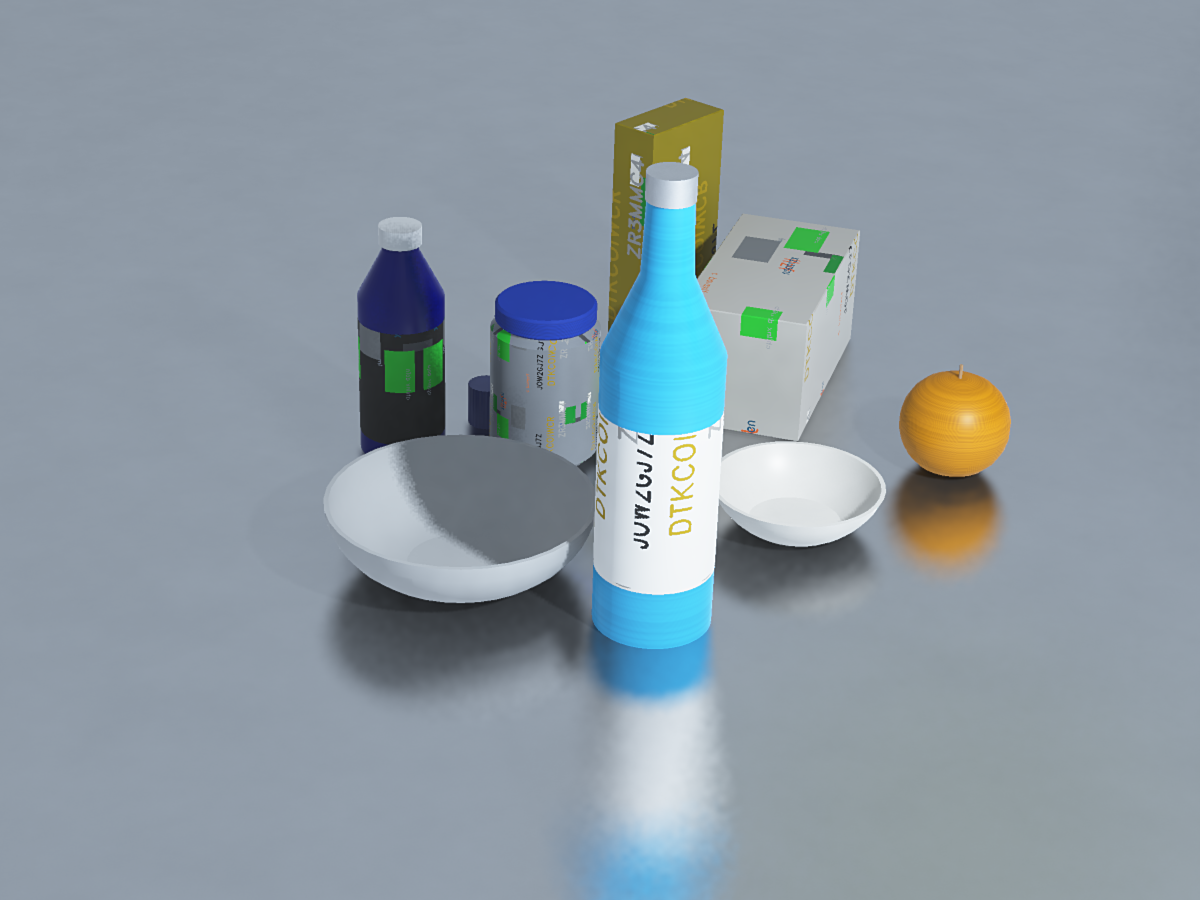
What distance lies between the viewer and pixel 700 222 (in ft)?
5.82

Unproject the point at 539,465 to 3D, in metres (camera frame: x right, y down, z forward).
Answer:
(-0.041, 0.010, 1.517)

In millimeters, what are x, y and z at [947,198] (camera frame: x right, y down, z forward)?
(321, -232, 2078)

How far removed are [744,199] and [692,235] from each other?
773mm

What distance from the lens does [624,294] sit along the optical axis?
176.9 cm

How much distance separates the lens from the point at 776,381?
162.7 cm

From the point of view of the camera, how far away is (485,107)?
7.411 ft

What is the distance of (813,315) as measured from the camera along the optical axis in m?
1.62

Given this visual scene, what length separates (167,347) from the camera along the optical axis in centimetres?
175.3

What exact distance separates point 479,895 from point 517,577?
25.9cm

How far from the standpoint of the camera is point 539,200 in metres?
2.04

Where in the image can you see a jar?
[546,368]

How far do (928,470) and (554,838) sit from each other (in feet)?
1.61

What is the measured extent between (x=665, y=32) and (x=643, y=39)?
0.04 meters

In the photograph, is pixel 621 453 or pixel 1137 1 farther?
pixel 1137 1

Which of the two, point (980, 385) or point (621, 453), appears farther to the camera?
point (980, 385)

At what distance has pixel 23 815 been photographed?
4.042 ft

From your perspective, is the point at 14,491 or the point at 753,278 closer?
the point at 14,491
